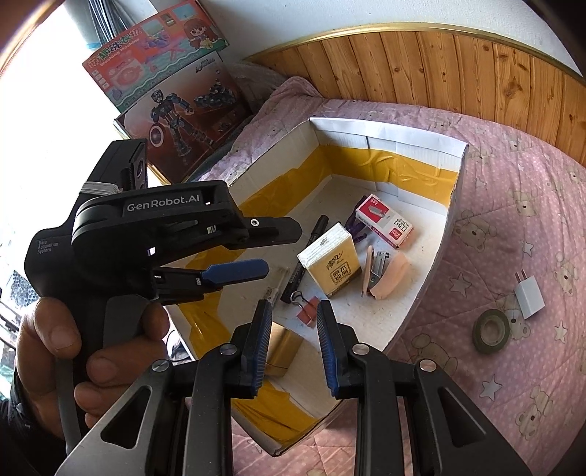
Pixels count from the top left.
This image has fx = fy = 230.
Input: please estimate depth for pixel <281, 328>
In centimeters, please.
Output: ~21.2 centimeters
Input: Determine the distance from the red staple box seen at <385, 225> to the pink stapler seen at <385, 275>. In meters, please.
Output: ~0.067 meters
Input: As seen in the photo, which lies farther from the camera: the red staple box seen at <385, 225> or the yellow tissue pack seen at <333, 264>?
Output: the red staple box
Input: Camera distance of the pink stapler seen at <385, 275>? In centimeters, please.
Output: ~22.6 centimeters
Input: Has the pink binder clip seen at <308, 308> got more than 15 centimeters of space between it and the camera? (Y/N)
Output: Y
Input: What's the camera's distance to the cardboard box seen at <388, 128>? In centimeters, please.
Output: ~21.5 centimeters
